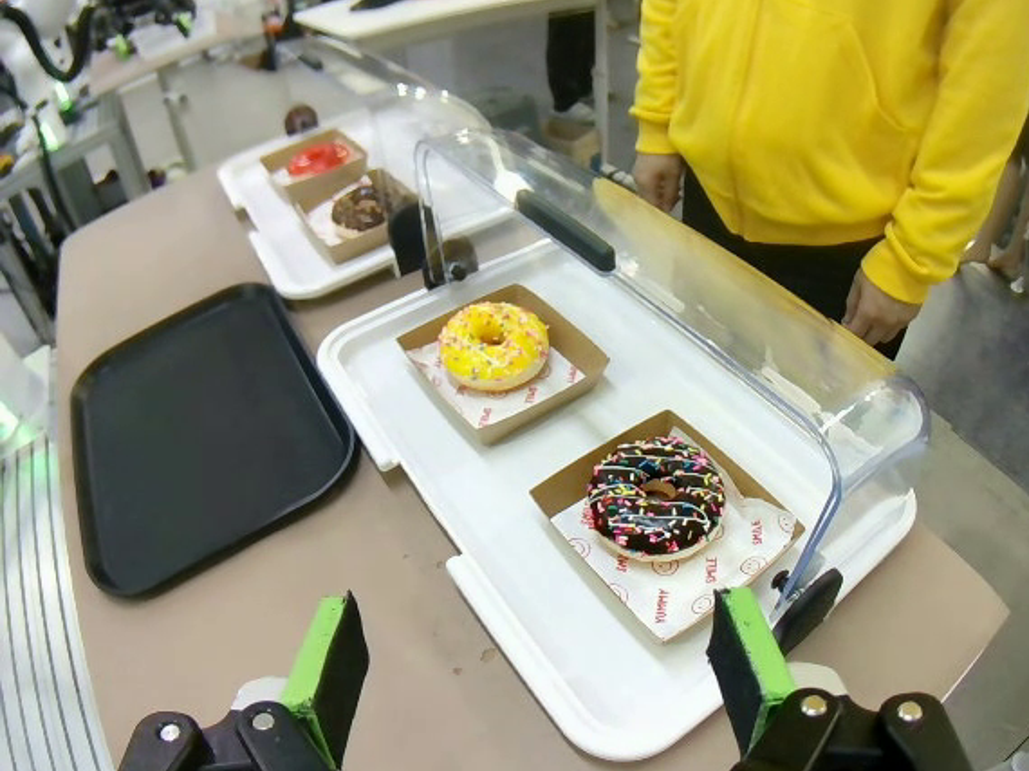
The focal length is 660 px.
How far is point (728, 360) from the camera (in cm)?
31.5
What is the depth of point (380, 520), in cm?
48.5
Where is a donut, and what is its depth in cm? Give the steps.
Position in the image: (656, 495)
Edge pixels: (587, 499), (724, 499)
Size in pixels = 724 − 587 = 137 px
Real size ≈ 9.4 cm
Depth = focal length × real size / size in pixels = 660 × 9.4 / 137 = 45.3 cm
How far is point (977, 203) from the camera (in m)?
0.531
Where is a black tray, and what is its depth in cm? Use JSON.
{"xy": [210, 430], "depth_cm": 55.6}
